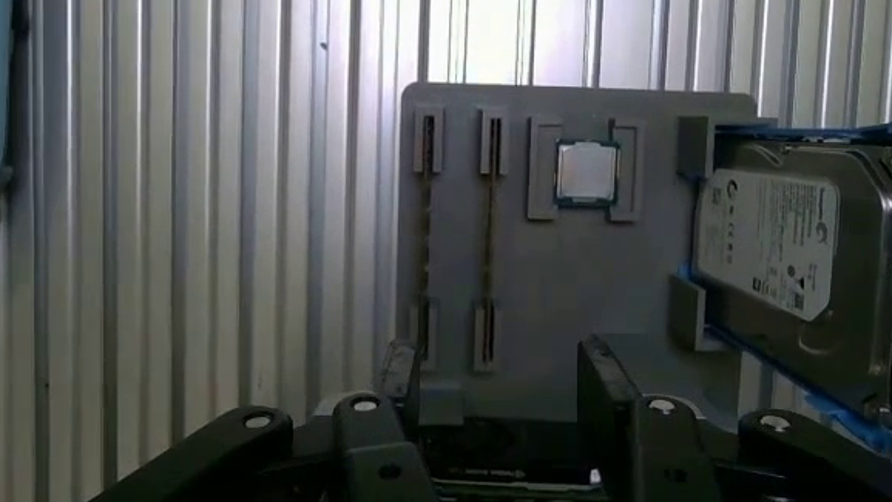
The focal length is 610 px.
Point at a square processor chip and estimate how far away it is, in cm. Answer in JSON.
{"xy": [585, 175], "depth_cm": 34.0}
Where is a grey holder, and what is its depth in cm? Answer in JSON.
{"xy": [562, 284], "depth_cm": 35.6}
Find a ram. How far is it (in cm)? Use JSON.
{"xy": [488, 241], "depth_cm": 35.0}
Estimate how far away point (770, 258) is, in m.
0.276
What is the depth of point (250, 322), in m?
0.359
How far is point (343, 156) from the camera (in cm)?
35.4
